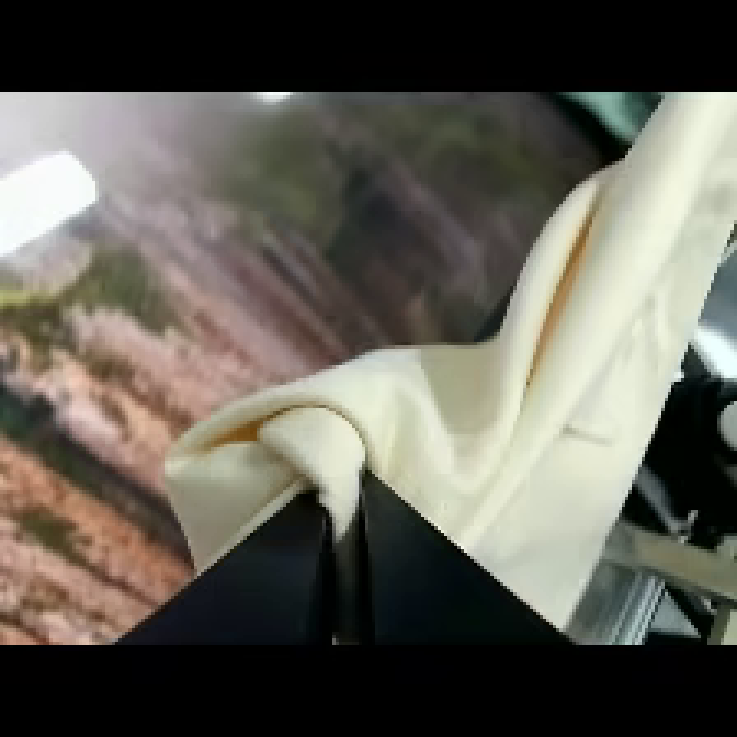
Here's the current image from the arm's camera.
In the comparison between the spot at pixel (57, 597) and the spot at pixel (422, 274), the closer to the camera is the spot at pixel (57, 597).
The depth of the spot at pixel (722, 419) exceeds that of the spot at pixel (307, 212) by 10.6 cm.
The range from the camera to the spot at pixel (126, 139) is 49.2 cm.
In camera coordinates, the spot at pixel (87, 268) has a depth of 46.0 cm.
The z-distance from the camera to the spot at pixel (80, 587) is 42.9 cm.
